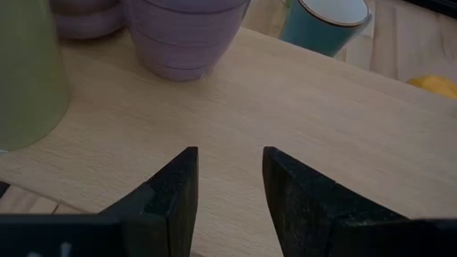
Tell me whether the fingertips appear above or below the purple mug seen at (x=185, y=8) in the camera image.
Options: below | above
below
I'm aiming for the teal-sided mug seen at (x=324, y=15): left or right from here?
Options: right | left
right
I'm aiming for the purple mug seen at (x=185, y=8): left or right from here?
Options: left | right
left
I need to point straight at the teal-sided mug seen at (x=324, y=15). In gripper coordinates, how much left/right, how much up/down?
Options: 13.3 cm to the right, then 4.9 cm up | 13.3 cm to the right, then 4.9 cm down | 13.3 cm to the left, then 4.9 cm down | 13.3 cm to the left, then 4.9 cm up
13.3 cm to the right, then 4.9 cm up
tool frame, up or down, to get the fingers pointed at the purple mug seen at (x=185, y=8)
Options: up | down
up
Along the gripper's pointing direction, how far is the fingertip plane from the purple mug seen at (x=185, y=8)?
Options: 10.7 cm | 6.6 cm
6.6 cm
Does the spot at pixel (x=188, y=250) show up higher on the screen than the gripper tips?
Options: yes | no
no
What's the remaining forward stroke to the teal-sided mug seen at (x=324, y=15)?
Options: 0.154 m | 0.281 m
0.281 m
